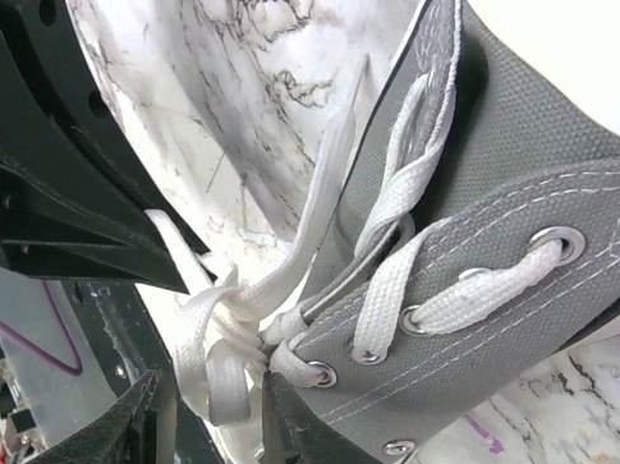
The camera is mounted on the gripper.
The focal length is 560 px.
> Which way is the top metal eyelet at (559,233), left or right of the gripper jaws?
right
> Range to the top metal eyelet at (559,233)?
~10.1 cm
